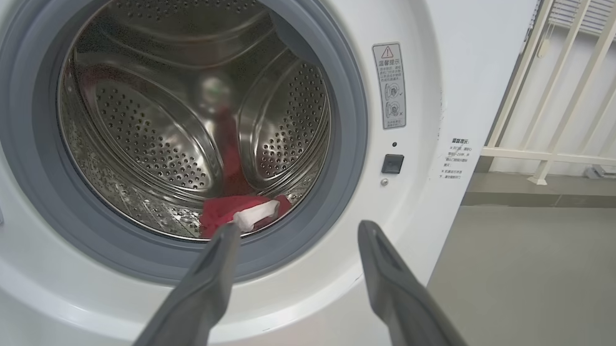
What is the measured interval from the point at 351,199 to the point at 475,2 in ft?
0.721

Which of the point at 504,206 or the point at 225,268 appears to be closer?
the point at 225,268

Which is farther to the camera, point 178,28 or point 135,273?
point 178,28

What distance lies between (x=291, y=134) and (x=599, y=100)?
173.4 centimetres

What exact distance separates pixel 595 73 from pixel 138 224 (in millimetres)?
1952

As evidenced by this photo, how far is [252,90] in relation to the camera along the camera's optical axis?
62.6cm

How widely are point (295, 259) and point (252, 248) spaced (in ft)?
0.188

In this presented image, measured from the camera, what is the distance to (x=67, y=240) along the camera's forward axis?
29.7cm

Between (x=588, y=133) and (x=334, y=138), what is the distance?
1.908 meters

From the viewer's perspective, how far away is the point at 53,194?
10.88 inches

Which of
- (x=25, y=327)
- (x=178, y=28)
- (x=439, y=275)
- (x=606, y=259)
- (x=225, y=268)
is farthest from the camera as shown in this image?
(x=606, y=259)

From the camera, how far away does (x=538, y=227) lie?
1.336 meters

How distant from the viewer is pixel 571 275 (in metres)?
1.024

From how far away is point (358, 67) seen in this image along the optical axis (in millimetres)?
301

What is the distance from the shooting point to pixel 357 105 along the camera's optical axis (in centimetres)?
31.1

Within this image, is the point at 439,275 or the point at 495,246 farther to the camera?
the point at 495,246

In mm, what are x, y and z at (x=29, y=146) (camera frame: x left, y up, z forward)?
(245, 24, 256)

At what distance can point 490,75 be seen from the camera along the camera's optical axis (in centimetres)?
31.2

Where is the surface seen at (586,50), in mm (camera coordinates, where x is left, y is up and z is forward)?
(-1293, 571, 1442)

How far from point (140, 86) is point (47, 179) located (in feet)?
1.243

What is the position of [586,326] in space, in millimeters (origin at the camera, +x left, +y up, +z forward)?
(-787, -429, 801)

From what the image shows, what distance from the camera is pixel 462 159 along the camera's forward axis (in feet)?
1.130

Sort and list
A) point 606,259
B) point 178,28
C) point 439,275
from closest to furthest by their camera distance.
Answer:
point 178,28 < point 439,275 < point 606,259
